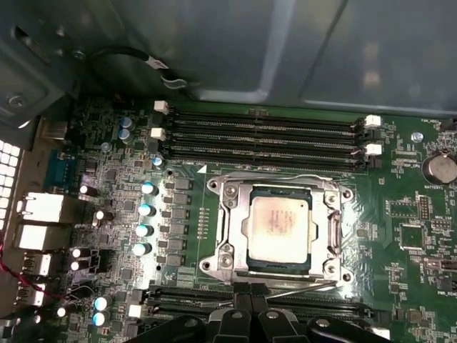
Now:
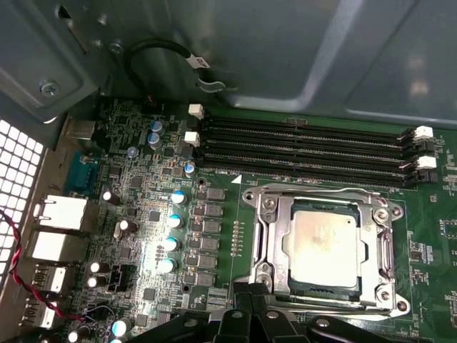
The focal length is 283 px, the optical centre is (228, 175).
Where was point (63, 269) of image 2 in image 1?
[48, 256]
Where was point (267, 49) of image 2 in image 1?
[218, 51]
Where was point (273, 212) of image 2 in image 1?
[234, 199]
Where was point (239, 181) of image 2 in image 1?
[204, 171]
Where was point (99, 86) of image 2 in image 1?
[66, 91]
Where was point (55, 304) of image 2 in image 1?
[43, 285]
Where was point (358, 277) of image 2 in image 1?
[308, 254]
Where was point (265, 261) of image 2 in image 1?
[227, 242]
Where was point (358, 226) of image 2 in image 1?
[310, 209]
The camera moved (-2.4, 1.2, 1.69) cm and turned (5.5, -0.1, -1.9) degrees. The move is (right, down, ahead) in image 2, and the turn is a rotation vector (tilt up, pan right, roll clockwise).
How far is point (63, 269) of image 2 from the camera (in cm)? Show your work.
In image 1: (48, 256)
Lens distortion: small
Corrected for the turn = (48, 256) rotated by (-5.5, 0.1, 1.9) degrees = (40, 280)
Shift in x = 40 − 63 = -23 px
Pixels from centre = 40 − 228 = -188 px
Depth = (focal length × move right − pixels from centre × move ahead) ÷ shift = (283 × (-2.4) − (-188) × 1.69) ÷ (-23) = (-679.2 − (-317.72)) ÷ (-23) = -361.48 ÷ (-23) = 15.7 cm
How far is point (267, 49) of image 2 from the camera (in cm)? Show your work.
In image 1: (218, 51)
Lens distortion: small
Corrected for the turn = (218, 51) rotated by (-5.5, 0.1, 1.9) degrees = (222, 82)
Shift in x = 222 − 267 = -45 px
Pixels from centre = 222 − 228 = -6 px
Depth = (focal length × move right − pixels from centre × move ahead) ÷ shift = (283 × (-2.4) − (-6) × 1.69) ÷ (-45) = (-679.2 − (-10.14)) ÷ (-45) = -669.06 ÷ (-45) = 14.9 cm
